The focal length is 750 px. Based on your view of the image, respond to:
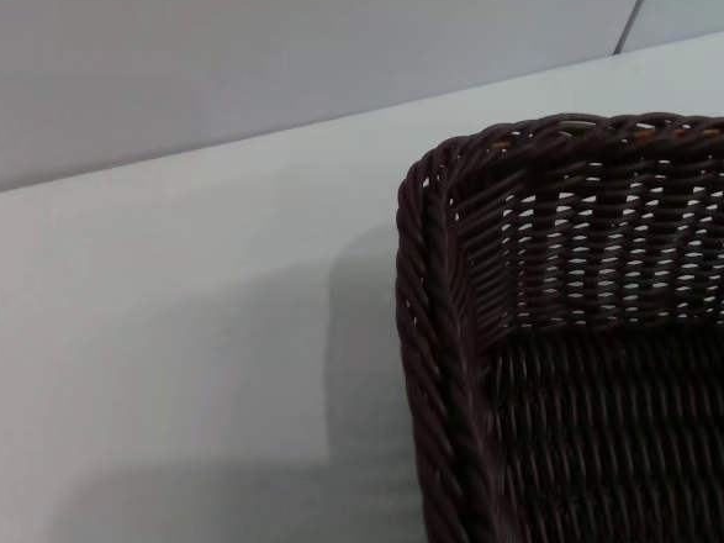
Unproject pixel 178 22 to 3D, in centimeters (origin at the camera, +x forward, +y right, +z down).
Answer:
(34.6, -8.5, -11.4)

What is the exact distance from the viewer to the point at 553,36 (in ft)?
1.505

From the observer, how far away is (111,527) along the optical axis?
12.12 inches

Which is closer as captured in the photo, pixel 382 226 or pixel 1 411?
pixel 1 411

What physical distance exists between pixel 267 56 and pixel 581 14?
7.61 inches

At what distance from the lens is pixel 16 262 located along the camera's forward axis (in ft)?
1.238

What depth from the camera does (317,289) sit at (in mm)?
384

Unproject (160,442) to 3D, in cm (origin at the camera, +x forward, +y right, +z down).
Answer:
(33.0, -8.8, 7.5)

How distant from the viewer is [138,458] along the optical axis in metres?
0.325

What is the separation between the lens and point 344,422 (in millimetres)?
343

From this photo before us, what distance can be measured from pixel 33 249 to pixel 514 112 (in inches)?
11.35

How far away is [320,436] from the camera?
0.338m

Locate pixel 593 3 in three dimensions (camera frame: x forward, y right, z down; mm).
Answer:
(446, 135, -156)

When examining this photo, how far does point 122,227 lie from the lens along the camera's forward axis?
395 mm

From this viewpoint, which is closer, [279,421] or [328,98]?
[279,421]

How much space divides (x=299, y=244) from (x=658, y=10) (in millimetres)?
272

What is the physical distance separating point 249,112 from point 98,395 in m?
0.172

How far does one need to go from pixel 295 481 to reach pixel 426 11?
24.8cm

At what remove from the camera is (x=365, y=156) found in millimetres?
441

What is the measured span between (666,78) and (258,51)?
27.5 centimetres

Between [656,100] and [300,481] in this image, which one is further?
[656,100]
